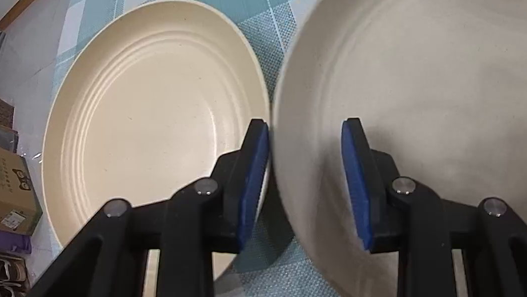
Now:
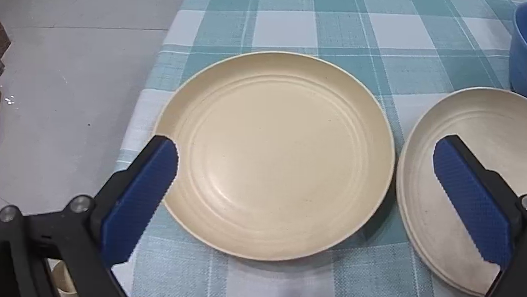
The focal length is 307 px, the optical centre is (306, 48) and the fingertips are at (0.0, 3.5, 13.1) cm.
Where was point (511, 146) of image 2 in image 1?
[510, 16]
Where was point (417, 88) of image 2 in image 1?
out of view
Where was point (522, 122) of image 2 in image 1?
out of view
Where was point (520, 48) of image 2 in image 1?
out of view
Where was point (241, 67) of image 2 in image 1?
[99, 53]
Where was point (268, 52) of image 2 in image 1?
[121, 16]
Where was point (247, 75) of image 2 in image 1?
[109, 58]
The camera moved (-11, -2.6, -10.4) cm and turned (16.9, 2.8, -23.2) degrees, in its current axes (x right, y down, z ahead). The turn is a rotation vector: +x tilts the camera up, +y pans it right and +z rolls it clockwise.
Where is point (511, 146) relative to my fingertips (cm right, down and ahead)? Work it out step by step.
In image 1: (510, 16)
Lens distortion: too large to triangulate
Estimated depth: about 24.4 cm
Right of the camera: about 20.5 cm
Down from the camera: about 9.8 cm
Offset = (right, down, depth) - fingertips = (20.5, 9.8, 24.4) - (0.0, 3.5, 13.1) = (20.5, 6.3, 11.3) cm
Between the fingers? no
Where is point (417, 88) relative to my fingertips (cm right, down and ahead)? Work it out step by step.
In image 1: out of view, so can't triangulate
Estimated depth: about 31.6 cm
Right of the camera: about 12.2 cm
Down from the camera: about 4.4 cm
Offset = (right, down, depth) - fingertips = (12.2, 4.4, 31.6) - (0.0, 3.5, 13.1) = (12.2, 0.9, 18.5) cm
Between the fingers? no
